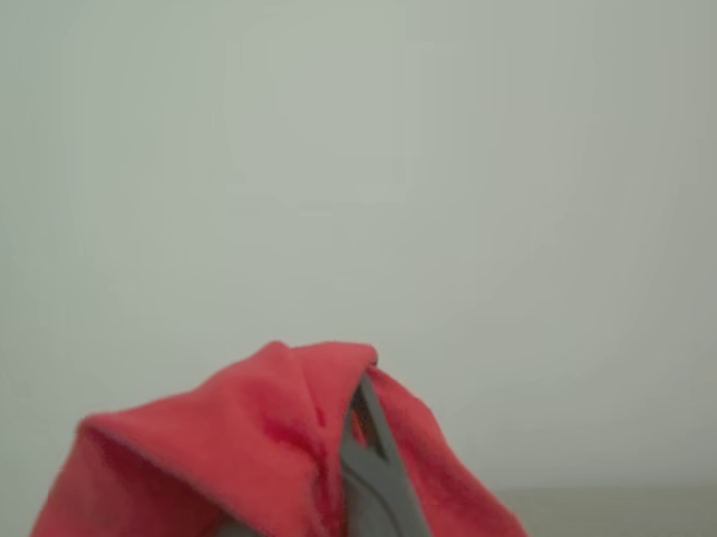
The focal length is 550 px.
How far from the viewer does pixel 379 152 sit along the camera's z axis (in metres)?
0.59

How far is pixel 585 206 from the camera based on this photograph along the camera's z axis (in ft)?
1.99

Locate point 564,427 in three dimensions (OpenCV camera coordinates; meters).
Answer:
(0.245, 0.189, 0.637)

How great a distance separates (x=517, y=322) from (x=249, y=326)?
11.93 inches

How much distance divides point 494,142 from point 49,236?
48.3 centimetres

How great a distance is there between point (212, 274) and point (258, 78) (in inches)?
8.13

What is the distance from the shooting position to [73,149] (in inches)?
22.41

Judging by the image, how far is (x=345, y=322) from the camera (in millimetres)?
607

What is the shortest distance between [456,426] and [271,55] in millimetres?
451

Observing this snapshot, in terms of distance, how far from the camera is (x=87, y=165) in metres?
0.57

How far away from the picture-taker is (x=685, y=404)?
2.098 feet

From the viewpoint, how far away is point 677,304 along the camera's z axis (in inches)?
24.55

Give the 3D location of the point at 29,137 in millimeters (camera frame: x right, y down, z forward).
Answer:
(-342, -136, 565)

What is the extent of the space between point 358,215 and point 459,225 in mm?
110

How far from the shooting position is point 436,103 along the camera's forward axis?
1.925 feet

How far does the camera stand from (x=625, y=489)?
0.65 m

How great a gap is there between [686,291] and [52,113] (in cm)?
70.8

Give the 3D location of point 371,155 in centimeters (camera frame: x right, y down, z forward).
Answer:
(1.2, -11.6, 58.9)
